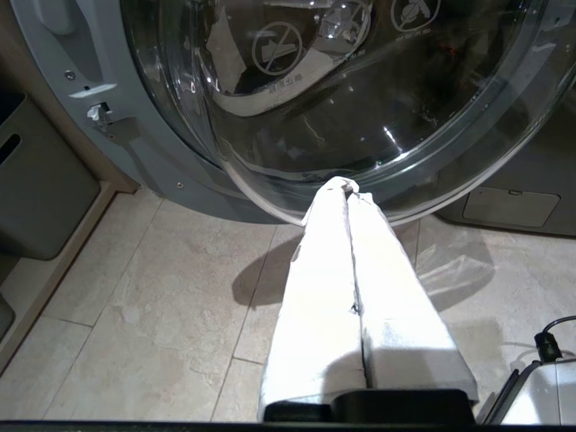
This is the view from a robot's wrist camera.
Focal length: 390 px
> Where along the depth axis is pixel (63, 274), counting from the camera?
roughly 38.2 in
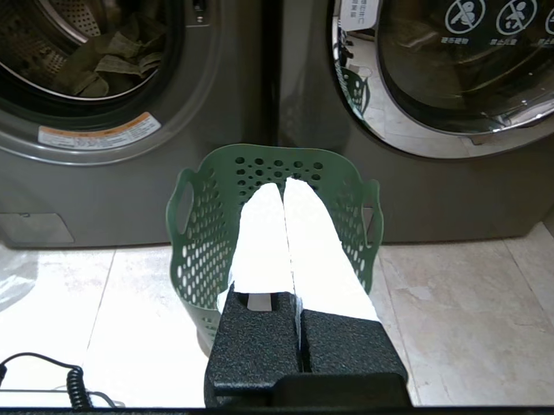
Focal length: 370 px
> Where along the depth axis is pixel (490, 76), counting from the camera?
roughly 25.1 in
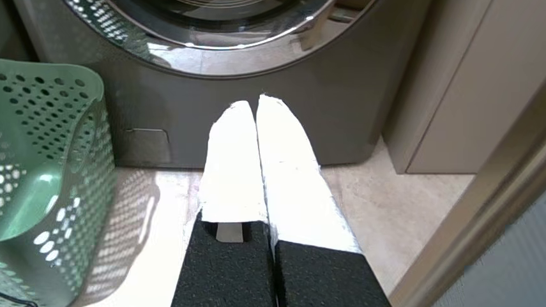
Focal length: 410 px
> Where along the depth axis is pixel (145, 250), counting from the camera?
roughly 31.7 in
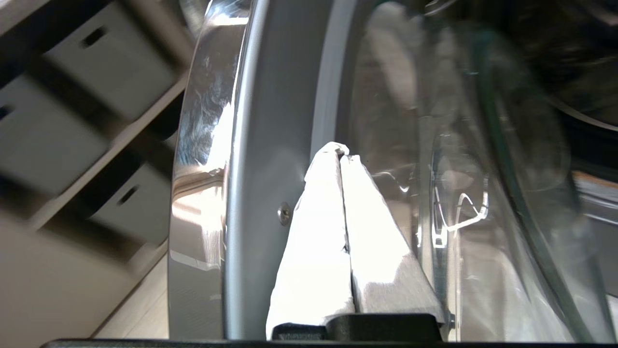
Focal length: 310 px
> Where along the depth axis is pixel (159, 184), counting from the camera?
roughly 48.9 in
